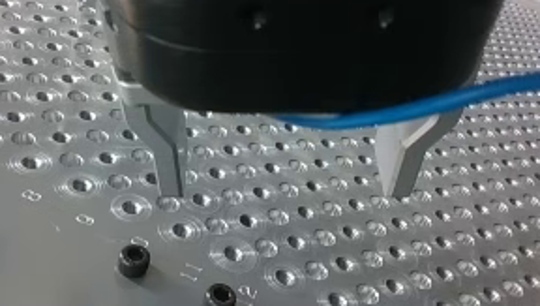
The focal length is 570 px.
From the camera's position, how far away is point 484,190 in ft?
0.980

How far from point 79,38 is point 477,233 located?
0.214 m

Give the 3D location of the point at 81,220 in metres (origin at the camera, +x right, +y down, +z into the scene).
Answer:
(-0.063, 0.023, 0.189)

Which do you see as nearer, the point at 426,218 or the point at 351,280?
the point at 351,280

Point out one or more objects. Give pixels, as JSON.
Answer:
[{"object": "blue cable", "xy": [495, 89]}]

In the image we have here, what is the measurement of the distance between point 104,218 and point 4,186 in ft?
0.115

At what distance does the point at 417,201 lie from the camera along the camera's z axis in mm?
268

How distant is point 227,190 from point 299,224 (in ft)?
0.104

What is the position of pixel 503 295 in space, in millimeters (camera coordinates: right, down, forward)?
(93, 57, 234)

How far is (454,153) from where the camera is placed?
1.057ft

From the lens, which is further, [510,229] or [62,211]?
[510,229]

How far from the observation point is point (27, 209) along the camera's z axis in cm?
18.5

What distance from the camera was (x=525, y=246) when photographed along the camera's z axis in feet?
0.882

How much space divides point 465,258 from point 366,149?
7.4 cm

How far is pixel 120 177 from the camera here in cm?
21.4

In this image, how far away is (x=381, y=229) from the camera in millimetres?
243

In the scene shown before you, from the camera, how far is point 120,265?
176 millimetres

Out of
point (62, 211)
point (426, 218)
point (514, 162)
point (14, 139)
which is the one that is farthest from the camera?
point (514, 162)
